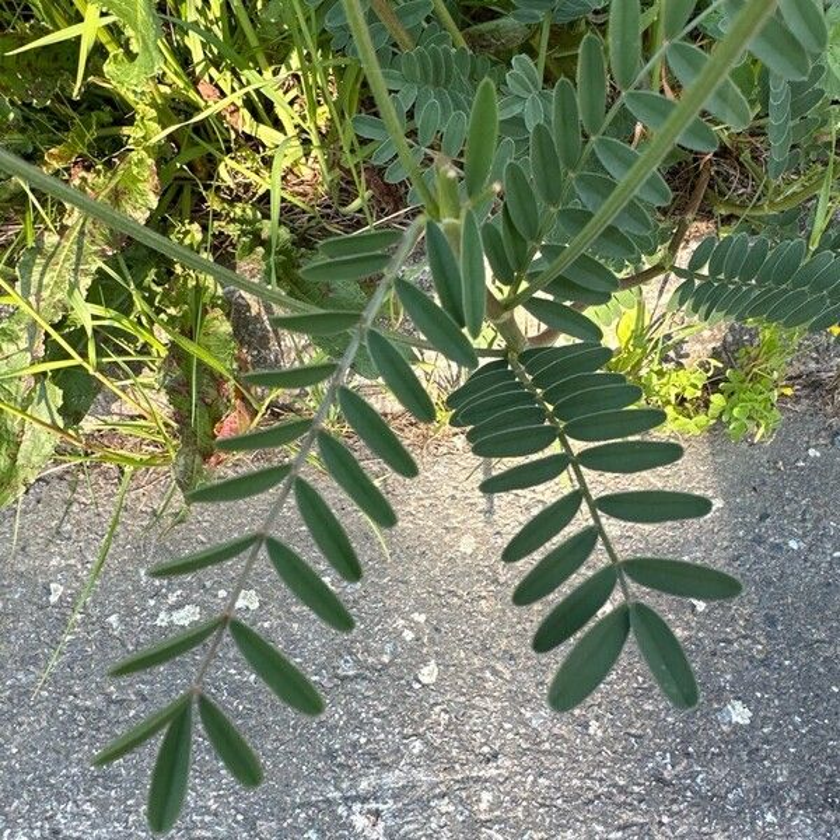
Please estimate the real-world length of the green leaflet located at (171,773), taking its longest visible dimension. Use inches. End to end, the green leaflet located at (171,773) spans about 1.1 inches.
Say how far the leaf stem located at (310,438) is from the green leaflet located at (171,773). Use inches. The vector from the leaf stem located at (310,438) to the green leaflet located at (171,773) has a length of 3.1 inches.
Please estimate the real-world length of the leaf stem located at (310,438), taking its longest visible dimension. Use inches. The maximum extent of the leaf stem located at (310,438) is roughly 4.7 inches.
